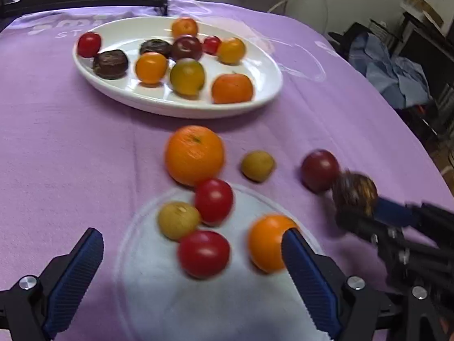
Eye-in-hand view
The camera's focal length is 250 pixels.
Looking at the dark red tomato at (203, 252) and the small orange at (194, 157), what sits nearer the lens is the dark red tomato.
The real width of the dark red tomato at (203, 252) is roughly 3 centimeters.
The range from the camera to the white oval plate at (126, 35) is 32 centimeters.
